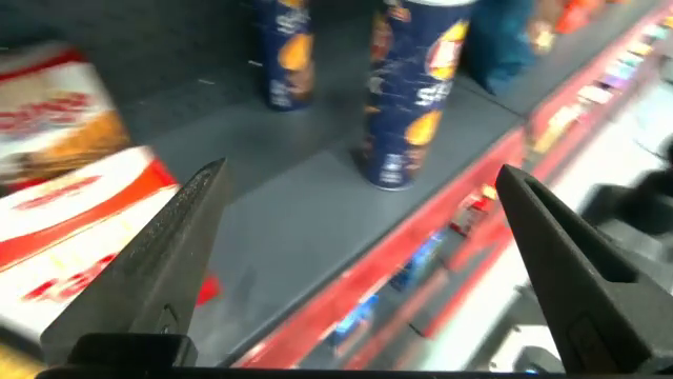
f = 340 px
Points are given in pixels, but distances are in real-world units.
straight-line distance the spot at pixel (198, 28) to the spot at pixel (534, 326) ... 551 mm
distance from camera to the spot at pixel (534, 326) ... 422 mm
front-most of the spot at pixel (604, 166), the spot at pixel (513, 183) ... the spot at pixel (513, 183)
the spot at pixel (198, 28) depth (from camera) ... 419 mm
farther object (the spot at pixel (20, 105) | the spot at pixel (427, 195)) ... the spot at pixel (427, 195)
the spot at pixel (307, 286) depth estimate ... 309 mm
